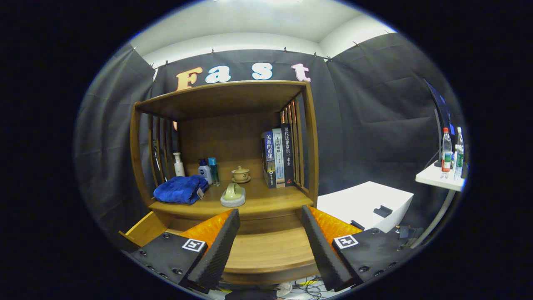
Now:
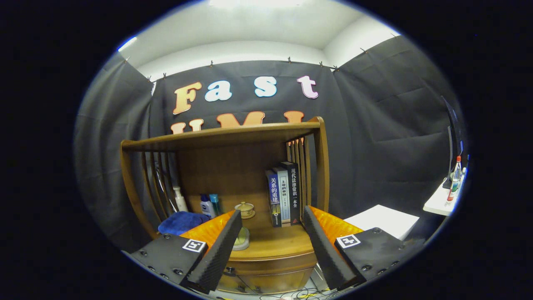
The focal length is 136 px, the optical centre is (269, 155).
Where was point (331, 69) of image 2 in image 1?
[325, 59]
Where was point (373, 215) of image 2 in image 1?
[365, 190]
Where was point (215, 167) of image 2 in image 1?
[215, 134]
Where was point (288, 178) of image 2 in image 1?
[282, 136]
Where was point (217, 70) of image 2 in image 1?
[217, 57]
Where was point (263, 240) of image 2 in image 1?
[260, 197]
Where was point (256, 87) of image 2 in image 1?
[253, 71]
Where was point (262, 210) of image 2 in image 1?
[257, 176]
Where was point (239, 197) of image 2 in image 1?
[236, 162]
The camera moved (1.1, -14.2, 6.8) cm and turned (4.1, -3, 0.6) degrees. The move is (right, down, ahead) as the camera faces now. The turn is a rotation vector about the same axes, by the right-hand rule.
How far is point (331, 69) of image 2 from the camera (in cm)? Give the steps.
Match in image 1: (325, 59)
Lens distortion: too large to triangulate
Estimated depth ≈ 117.6 cm
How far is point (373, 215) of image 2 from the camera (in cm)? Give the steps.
Match in image 1: (365, 190)
Lens distortion: too large to triangulate
Estimated depth ≈ 57.4 cm
